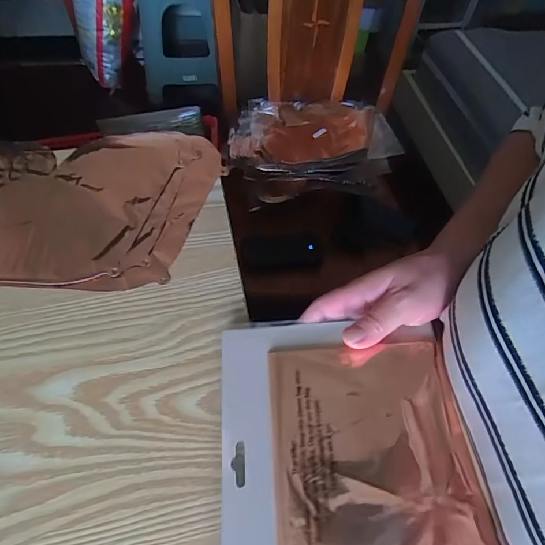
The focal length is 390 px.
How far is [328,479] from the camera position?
246mm

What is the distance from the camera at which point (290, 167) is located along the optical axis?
30.94 inches

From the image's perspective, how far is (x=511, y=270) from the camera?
0.718 feet

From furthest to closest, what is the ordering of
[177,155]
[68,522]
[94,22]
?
[94,22], [177,155], [68,522]

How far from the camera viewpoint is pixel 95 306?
0.342 metres

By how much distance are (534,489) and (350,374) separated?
12.3 cm

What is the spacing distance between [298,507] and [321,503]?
0.014 meters

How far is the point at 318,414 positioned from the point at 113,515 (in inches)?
6.01

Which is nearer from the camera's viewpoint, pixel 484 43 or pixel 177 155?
pixel 177 155

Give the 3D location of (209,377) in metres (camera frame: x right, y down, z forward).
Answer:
(-0.050, 0.085, 0.312)

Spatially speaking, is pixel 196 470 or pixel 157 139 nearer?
pixel 196 470

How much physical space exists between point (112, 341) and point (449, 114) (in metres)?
1.632

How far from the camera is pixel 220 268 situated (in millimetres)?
368

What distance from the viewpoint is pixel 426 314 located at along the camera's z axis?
0.283 meters

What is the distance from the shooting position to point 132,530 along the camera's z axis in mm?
256

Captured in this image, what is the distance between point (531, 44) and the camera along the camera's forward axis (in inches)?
60.46

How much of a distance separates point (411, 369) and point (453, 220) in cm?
14.3

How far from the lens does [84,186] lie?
1.394 ft

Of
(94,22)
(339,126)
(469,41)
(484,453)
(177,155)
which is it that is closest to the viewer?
(484,453)

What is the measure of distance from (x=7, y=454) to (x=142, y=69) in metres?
2.103

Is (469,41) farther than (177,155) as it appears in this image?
Yes

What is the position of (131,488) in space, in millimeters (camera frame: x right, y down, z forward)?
(-97, 149, 268)

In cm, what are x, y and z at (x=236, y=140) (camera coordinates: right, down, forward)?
(-7.7, -28.7, 84.2)
